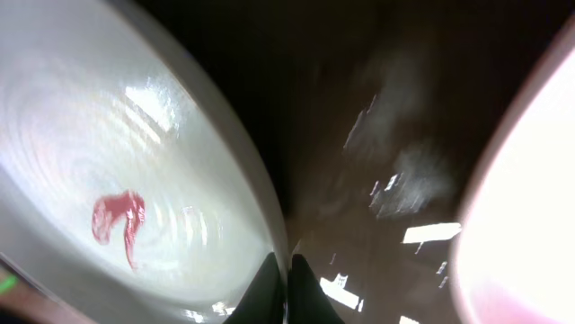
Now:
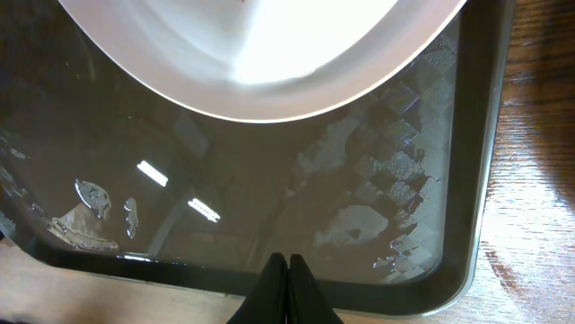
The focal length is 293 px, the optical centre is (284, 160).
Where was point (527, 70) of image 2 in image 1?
out of view
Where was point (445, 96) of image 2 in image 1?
out of view
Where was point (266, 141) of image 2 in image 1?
out of view
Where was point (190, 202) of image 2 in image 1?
out of view
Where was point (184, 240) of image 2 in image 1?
out of view
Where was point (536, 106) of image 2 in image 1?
out of view
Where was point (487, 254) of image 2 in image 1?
out of view
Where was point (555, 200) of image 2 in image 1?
out of view
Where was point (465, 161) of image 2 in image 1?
out of view
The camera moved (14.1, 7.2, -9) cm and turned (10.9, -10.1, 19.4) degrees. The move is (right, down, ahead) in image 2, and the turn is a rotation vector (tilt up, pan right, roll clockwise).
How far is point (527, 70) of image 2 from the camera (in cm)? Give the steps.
Same point in image 1: out of view, so can't triangulate
Estimated depth ≈ 12.1 cm
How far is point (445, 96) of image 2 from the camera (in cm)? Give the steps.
Same point in image 1: out of view, so can't triangulate
Estimated depth ≈ 13.4 cm
